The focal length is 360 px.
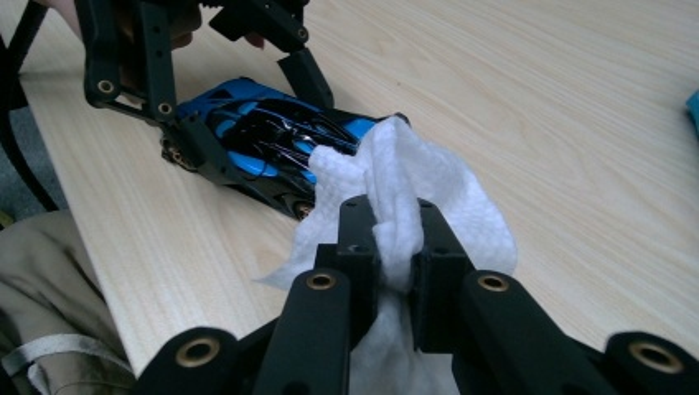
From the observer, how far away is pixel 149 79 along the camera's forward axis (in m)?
0.15

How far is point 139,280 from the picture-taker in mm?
169

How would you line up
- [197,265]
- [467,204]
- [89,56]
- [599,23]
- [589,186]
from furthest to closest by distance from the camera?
[599,23] > [589,186] > [197,265] > [89,56] > [467,204]

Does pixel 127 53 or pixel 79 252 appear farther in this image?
pixel 79 252

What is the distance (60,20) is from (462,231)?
0.41m

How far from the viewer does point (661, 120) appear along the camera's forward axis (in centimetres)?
23.4

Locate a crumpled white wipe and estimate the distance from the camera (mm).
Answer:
(396, 180), 93 mm

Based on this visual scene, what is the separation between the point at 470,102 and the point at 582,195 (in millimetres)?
93

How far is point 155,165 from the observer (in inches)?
8.44

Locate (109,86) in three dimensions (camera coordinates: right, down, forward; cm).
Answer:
(-9.7, -4.6, 14.5)

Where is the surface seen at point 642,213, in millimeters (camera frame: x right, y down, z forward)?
(157, 8, 189)

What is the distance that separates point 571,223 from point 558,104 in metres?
0.10

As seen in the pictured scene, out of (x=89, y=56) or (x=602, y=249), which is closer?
(x=89, y=56)

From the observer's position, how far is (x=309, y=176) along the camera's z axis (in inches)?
6.94

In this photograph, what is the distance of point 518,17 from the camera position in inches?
12.68

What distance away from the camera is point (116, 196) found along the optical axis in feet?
0.66

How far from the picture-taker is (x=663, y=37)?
298 millimetres

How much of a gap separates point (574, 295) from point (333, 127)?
14.1cm
